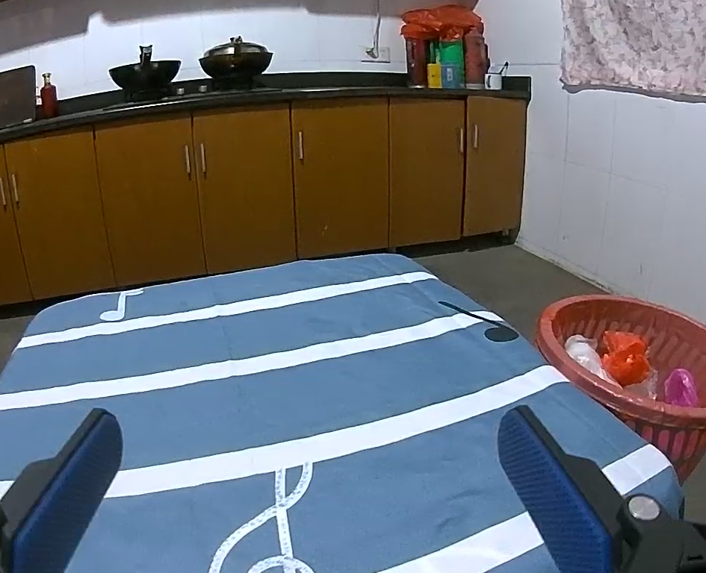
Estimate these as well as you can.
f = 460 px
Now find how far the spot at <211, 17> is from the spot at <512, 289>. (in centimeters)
188.7 centimeters or so.
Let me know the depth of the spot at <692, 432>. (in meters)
Looks like 0.335 meters.
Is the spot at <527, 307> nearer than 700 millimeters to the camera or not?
nope
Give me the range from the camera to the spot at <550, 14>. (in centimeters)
Roughly 171.5 centimeters.
